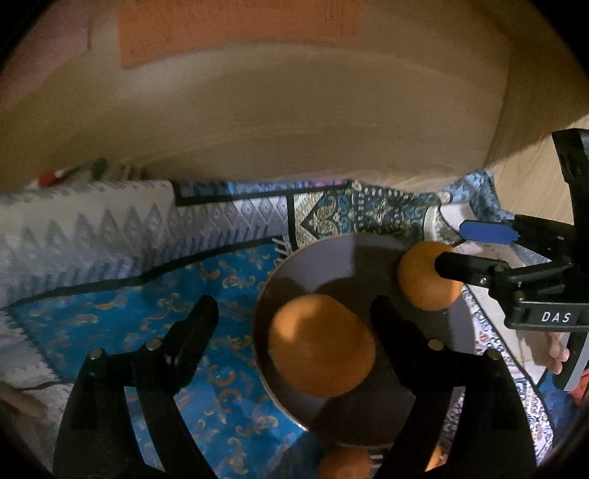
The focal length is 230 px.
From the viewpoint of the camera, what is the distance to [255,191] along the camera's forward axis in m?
0.212

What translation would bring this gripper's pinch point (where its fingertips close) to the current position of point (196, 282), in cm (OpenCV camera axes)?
(-8.1, 0.2, 4.2)

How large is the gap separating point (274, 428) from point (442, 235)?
30.2 centimetres

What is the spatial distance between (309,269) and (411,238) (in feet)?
0.504

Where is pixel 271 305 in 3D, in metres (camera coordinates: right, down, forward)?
(-0.018, 0.054, 0.173)

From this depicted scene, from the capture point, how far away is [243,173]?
0.692 feet

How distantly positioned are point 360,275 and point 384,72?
20.7 cm

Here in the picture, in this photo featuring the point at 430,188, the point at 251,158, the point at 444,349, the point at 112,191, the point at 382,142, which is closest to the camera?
the point at 444,349

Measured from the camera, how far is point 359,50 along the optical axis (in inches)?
5.87

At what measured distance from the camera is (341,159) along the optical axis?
23.2cm

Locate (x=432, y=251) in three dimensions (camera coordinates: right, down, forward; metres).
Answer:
(0.117, 0.012, 0.165)

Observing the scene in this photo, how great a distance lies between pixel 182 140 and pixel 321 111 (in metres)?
0.130

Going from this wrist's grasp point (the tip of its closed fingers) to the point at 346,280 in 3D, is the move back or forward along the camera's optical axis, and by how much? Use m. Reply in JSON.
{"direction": "forward", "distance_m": 0.073}

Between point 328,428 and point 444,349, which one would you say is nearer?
point 444,349

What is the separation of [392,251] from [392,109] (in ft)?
0.511

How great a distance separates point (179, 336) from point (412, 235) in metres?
0.282

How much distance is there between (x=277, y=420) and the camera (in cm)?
12.2

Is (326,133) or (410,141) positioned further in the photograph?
(410,141)

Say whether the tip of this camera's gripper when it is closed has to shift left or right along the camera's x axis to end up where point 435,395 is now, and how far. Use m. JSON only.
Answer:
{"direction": "right", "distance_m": 0.044}

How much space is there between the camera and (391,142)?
233 millimetres

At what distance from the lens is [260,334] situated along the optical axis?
0.153 metres

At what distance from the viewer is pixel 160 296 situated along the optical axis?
13.8 centimetres

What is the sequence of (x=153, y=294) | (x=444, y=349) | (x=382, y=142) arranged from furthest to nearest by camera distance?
1. (x=382, y=142)
2. (x=153, y=294)
3. (x=444, y=349)

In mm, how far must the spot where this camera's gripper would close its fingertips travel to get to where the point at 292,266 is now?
70

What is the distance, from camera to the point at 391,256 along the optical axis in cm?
21.4

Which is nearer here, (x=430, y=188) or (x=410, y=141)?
(x=410, y=141)

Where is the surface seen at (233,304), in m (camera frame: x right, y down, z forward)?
(-0.054, 0.060, 0.191)
